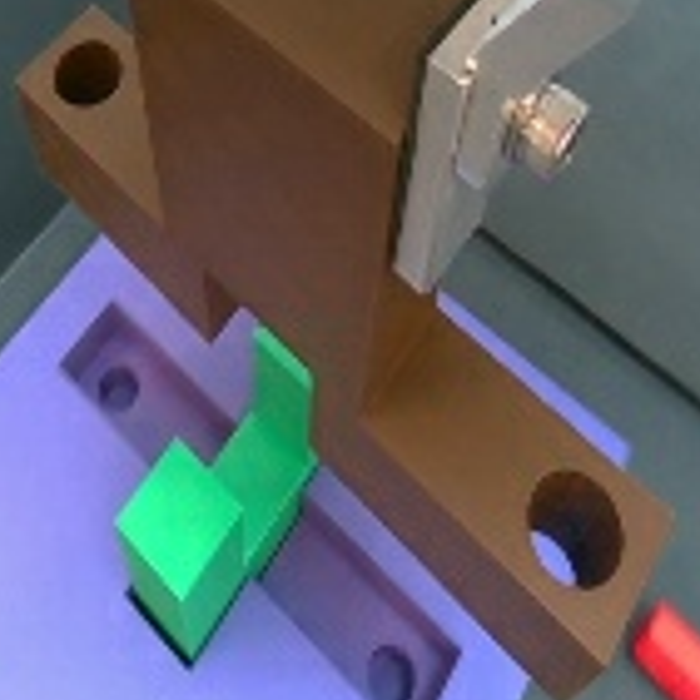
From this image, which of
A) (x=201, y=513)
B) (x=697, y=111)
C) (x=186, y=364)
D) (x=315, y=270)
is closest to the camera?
(x=315, y=270)

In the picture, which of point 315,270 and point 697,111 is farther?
point 697,111

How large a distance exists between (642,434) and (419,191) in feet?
1.051

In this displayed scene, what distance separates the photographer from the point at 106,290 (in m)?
0.340

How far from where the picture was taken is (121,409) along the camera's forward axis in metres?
0.350

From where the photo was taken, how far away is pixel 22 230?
40.1cm

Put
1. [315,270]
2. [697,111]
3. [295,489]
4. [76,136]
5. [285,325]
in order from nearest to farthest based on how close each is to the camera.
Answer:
[315,270] < [285,325] < [76,136] < [295,489] < [697,111]

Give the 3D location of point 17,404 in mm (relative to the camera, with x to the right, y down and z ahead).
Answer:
(-140, 18, 315)

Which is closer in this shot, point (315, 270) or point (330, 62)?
point (330, 62)

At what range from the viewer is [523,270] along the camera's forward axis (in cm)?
43.8

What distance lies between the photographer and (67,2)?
379 mm

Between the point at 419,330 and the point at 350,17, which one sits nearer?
the point at 350,17

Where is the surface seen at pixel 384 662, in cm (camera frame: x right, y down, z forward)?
(1.3, 9.4, 32.6)

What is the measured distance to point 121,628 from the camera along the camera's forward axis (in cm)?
28.7

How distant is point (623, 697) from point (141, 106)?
0.924ft

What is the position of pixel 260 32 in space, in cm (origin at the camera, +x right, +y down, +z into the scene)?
(-1.4, -3.8, 11.9)

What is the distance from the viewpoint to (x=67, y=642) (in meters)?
0.282

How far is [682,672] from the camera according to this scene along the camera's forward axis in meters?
0.347

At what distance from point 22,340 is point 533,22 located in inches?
11.07

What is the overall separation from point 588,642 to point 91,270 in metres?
0.254

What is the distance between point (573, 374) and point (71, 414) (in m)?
0.251

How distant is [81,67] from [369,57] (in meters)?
0.129

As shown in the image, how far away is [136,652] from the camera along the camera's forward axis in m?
0.285
